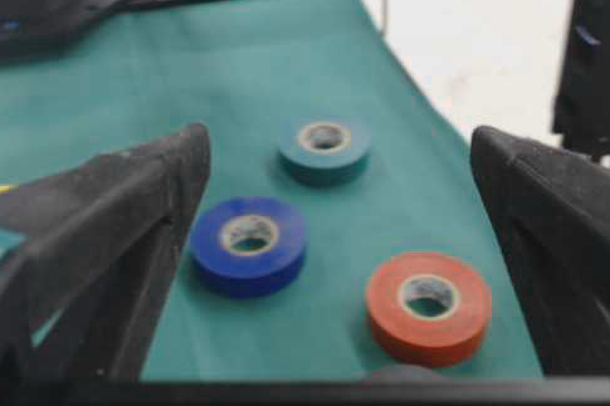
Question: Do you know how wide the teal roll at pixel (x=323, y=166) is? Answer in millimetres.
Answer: 67 millimetres

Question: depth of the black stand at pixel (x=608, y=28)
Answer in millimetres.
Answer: 401 millimetres

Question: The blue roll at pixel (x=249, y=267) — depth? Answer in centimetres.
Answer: 49.8 centimetres

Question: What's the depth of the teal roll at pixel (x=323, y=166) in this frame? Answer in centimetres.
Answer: 58.5 centimetres

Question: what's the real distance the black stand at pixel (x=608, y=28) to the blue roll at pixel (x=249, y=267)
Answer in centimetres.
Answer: 25.5 centimetres

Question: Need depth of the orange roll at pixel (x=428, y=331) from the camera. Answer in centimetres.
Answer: 46.2 centimetres

